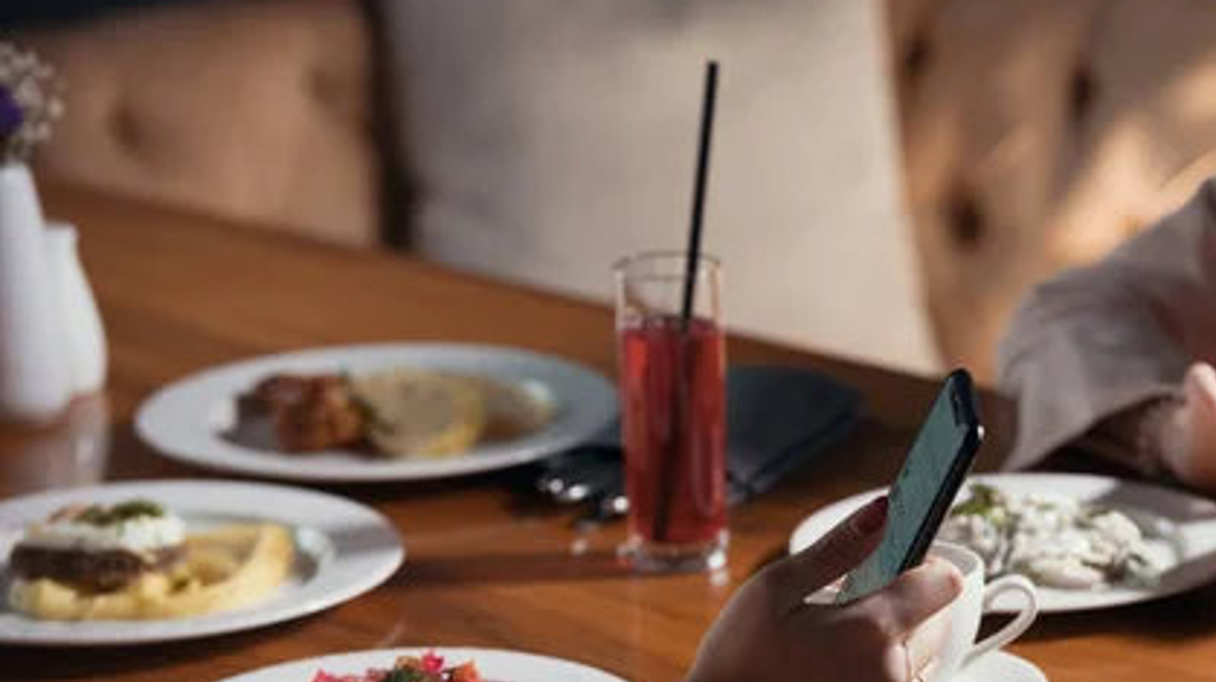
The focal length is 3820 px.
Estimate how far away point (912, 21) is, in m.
3.506
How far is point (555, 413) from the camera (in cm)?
216.7
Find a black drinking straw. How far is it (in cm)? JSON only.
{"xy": [689, 311], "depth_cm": 196.5}
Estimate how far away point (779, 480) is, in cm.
208.6
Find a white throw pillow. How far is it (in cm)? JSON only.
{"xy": [625, 105], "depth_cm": 329.7}
